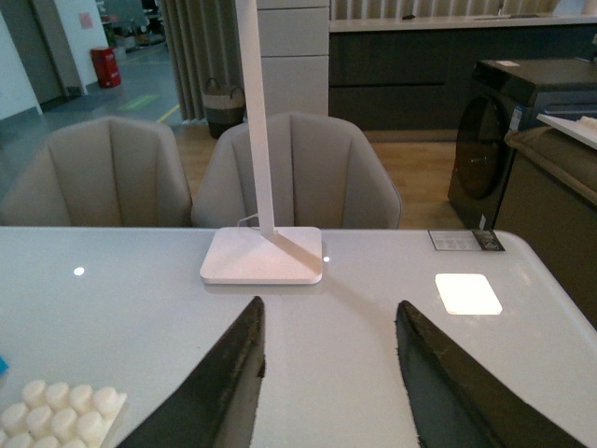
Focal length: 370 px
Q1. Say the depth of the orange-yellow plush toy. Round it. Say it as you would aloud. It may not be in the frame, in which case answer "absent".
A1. absent

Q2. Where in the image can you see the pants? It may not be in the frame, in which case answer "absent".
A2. absent

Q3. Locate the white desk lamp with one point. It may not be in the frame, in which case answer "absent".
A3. [261, 254]

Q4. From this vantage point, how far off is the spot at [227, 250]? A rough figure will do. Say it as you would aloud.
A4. seven hundred twenty-four millimetres

